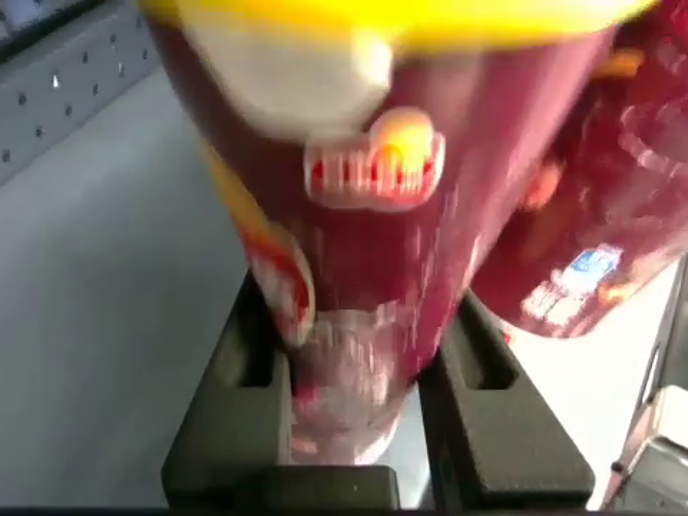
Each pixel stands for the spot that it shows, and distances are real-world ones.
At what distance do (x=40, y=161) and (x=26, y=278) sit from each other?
0.078 meters

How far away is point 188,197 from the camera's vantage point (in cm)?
26.1

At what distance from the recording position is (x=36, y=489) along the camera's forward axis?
176 mm

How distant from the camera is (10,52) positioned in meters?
0.255

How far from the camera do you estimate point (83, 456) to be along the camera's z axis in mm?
184

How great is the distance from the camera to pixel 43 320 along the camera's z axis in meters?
0.213

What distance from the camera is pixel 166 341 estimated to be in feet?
0.702

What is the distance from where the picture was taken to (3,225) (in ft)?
0.774

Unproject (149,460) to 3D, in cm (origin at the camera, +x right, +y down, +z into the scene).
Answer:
(-7.9, 8.3, 18.6)

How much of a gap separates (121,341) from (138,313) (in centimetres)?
1.6

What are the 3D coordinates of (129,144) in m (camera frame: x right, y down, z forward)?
(-0.129, -0.068, 0.277)

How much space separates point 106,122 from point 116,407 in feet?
0.591

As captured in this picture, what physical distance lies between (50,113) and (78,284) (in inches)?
4.85

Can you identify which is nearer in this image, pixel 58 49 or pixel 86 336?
pixel 86 336

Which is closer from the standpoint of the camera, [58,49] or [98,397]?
[98,397]

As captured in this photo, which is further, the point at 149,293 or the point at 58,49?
the point at 58,49

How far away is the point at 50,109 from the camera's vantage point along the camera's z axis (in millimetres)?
276

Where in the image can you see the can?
[356,273]
